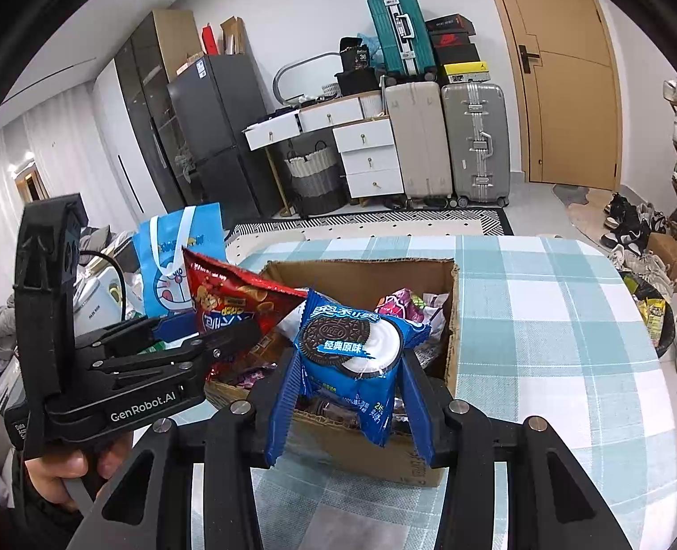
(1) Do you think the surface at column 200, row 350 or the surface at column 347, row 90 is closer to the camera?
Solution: The surface at column 200, row 350.
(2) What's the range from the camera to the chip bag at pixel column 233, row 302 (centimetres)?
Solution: 18.0 cm.
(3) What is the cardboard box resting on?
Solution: The cardboard box is resting on a table covered with a checked cloth.
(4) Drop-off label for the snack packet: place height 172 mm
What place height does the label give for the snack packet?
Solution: 172 mm
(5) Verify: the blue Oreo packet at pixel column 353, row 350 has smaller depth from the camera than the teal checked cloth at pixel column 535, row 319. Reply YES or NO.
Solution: YES.
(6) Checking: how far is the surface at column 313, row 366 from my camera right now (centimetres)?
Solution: 11.8 cm.
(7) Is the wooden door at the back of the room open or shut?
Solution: The wooden door is shut.
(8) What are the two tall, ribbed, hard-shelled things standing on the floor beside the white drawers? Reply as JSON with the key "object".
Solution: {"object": "suitcases"}
